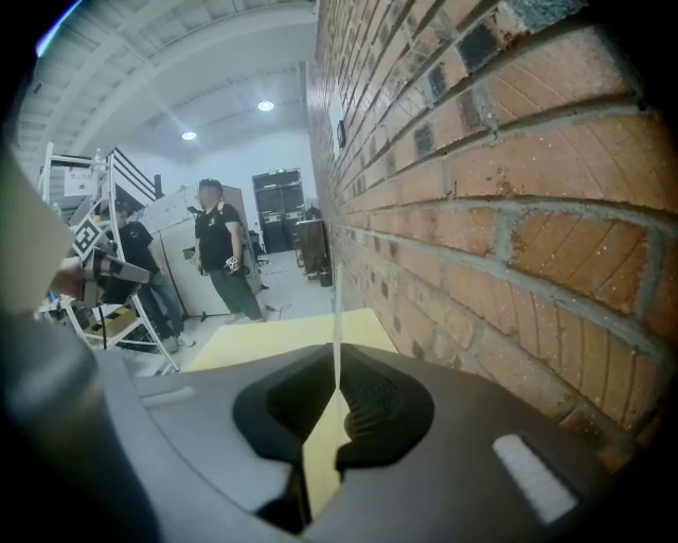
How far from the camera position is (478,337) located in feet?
0.46

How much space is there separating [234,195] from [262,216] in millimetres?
3040

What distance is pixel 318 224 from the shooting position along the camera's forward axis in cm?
264.0

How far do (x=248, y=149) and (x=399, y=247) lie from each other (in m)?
6.09

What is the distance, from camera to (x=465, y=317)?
160 millimetres

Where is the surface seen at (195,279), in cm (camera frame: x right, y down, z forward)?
(-191.5, 17.1, 170.1)

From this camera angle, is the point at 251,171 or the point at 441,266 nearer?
the point at 441,266

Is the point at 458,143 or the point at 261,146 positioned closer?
the point at 458,143

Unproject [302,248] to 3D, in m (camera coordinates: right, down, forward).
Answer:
(-0.627, -0.301, 2.638)

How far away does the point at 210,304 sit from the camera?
72.66 inches

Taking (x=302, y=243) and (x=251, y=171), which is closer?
(x=302, y=243)

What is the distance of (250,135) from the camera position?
3.90 m

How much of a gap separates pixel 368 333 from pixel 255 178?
19.080 feet

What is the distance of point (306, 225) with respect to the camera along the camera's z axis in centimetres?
257.9

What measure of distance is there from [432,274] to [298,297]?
232.7cm

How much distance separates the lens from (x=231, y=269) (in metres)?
1.42

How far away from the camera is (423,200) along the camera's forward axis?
21.0cm

